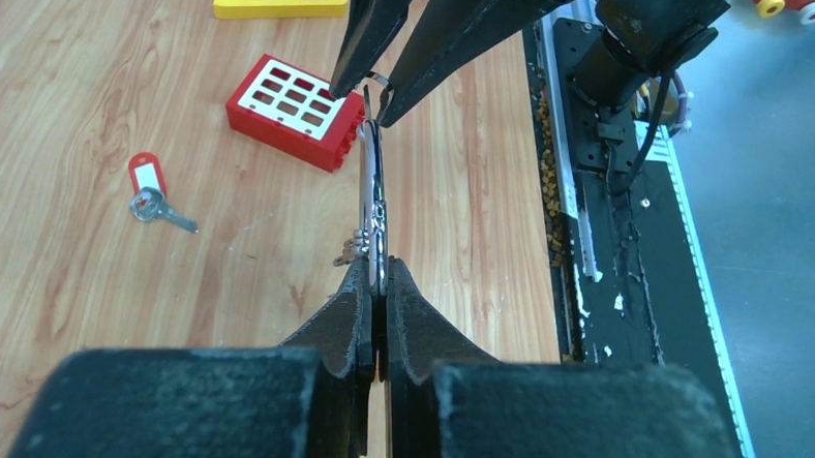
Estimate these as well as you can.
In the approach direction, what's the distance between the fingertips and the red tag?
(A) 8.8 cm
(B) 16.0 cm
B
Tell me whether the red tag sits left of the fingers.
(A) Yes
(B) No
A
